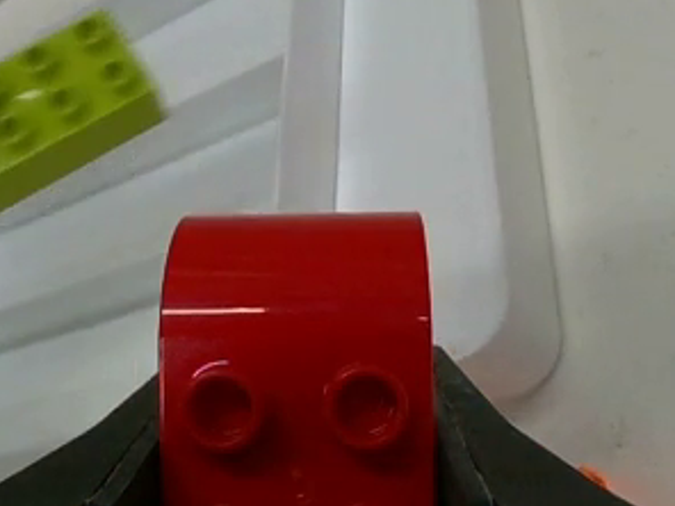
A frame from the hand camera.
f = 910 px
I need to know if pixel x=194, y=479 is closer than 20 cm to the camera. (yes/no) Answer: Yes.
Find out if the red lego seen at x=299, y=438 is farther than 7.3 cm from the camera
(yes/no) Answer: Yes.
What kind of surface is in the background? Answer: A plain white or pale grey surface
Camera distance of pixel x=610, y=53, in cm? Answer: About 33.3 cm.
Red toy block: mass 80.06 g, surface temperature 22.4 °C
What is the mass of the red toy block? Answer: The red toy block has a mass of 80.06 g.
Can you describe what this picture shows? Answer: A red toy brick with a rounded end is held between dark gripper fingers above a pale surface, with a green toy brick off to one side.
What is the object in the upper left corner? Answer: A green toy building brick
